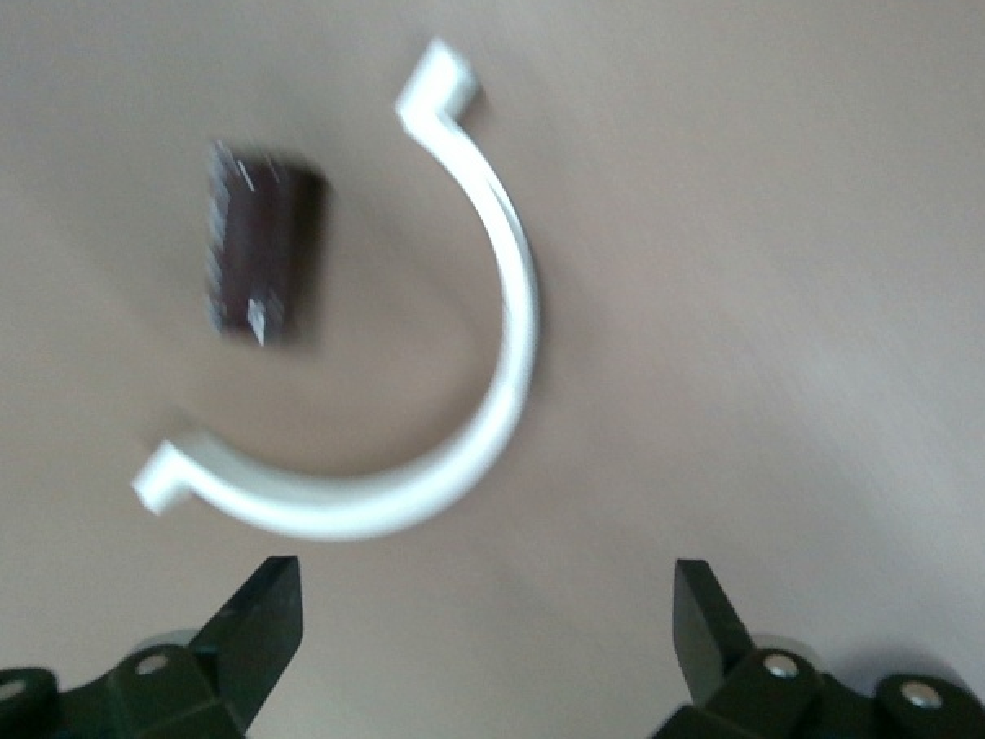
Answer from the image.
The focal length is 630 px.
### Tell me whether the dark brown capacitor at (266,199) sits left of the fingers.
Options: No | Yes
Yes

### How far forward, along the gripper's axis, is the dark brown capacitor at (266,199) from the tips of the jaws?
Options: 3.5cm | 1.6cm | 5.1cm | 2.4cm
5.1cm

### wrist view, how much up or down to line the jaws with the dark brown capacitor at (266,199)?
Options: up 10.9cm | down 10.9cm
up 10.9cm

